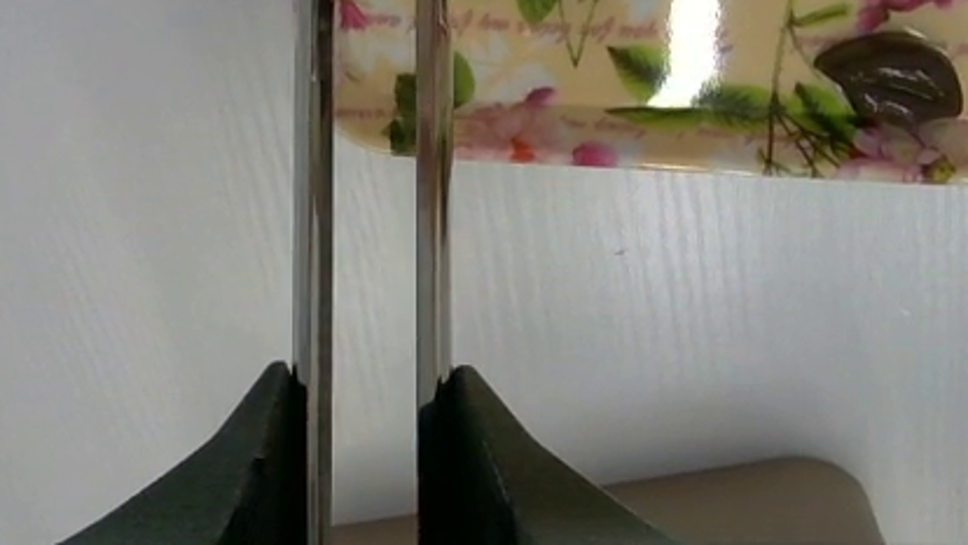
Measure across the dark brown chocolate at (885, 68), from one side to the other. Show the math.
Real size ≈ 2.2 cm
Edge pixels: (875, 34), (905, 130)
Apparent size = √((905 - 875)² + (130 - 34)²) = 101 px
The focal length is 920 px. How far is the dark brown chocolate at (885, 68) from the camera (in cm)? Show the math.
Distance = focal length × real size / apparent size = 920 × 2.2 / 101 = 20.0 cm
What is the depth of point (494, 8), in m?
0.22
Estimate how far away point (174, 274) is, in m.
0.27
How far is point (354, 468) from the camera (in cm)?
29.5
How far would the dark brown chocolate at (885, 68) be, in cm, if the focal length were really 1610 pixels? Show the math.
Distance = focal length × real size / apparent size = 1610 × 2.2 / 101 = 35.1 cm
